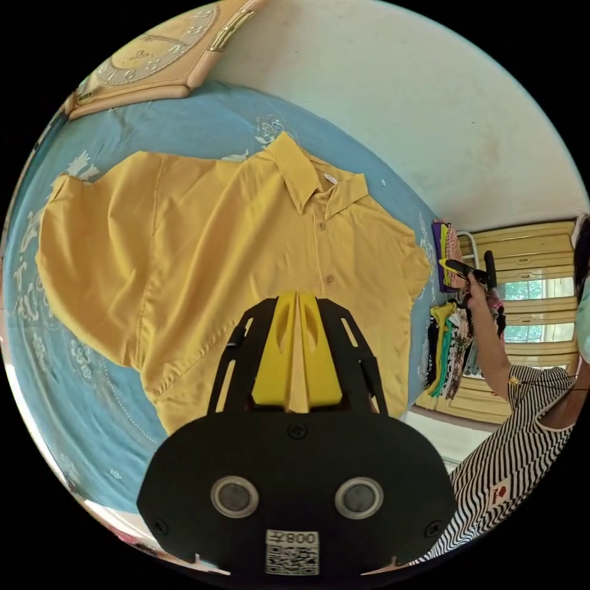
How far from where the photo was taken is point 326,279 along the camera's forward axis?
10.99 inches

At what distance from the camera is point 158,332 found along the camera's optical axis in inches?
5.69

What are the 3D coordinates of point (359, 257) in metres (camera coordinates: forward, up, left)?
(0.322, 0.083, -0.124)

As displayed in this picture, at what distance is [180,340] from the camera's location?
0.522ft

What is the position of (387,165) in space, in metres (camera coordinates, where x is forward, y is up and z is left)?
(0.454, 0.482, -0.324)

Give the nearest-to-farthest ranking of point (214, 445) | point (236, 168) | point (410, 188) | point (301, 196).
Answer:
point (214, 445)
point (236, 168)
point (301, 196)
point (410, 188)

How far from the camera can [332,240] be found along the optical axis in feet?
0.95

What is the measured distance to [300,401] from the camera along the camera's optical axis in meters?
0.25

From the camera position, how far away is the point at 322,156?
0.953 ft

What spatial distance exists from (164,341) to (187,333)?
0.03 metres

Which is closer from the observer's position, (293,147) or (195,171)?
(195,171)

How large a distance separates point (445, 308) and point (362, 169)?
2.098ft

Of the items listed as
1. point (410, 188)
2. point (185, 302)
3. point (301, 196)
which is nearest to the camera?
point (185, 302)

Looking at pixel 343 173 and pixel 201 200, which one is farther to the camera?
pixel 343 173

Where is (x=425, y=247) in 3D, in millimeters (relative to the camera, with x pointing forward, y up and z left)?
(591, 219, -544)

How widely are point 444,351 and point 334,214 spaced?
0.66 meters

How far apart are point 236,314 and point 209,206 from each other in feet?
0.45

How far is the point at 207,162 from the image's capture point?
0.566 feet

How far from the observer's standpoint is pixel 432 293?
0.61 m

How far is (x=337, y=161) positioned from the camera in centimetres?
31.2

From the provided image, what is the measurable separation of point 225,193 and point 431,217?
103.0cm

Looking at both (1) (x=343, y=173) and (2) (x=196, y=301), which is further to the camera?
(1) (x=343, y=173)

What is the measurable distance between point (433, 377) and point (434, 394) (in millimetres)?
79
